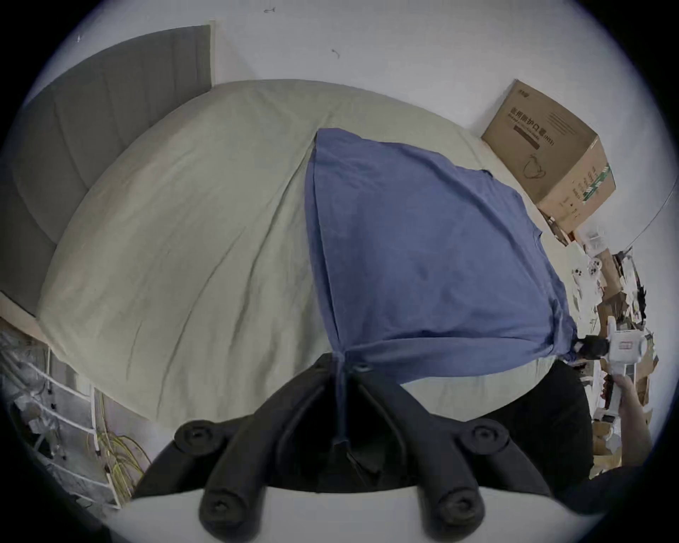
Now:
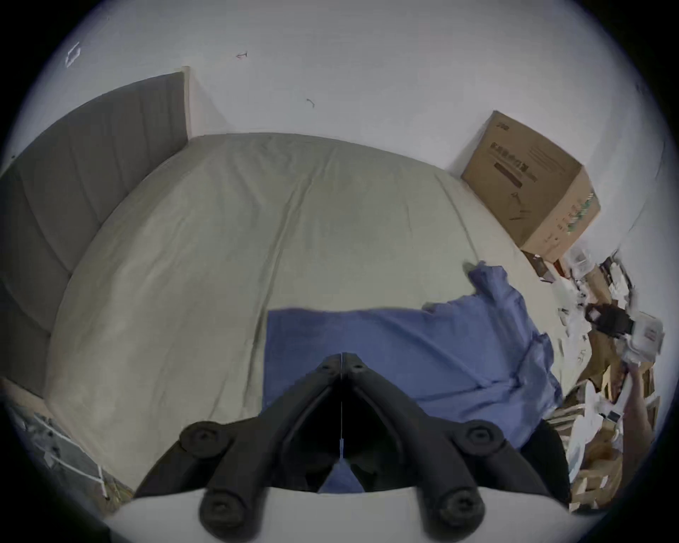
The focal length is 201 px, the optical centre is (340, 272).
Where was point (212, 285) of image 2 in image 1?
[242, 162]
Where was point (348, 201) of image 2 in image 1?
[373, 125]
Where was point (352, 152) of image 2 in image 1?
[375, 98]
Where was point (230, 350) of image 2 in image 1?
[254, 206]
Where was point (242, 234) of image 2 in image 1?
[274, 133]
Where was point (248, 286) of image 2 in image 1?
[279, 163]
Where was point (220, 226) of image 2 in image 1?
[252, 129]
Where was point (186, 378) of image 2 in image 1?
[198, 233]
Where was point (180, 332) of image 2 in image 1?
[202, 196]
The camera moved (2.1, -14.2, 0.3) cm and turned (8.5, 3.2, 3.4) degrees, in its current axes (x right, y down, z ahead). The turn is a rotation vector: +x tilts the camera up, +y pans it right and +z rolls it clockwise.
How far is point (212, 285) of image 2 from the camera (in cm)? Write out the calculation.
In image 1: (242, 162)
Lens distortion: too large to triangulate
Depth ≈ 27.2 cm
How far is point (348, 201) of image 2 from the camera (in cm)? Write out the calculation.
In image 1: (373, 125)
Lens distortion: too large to triangulate
Depth ≈ 48.0 cm
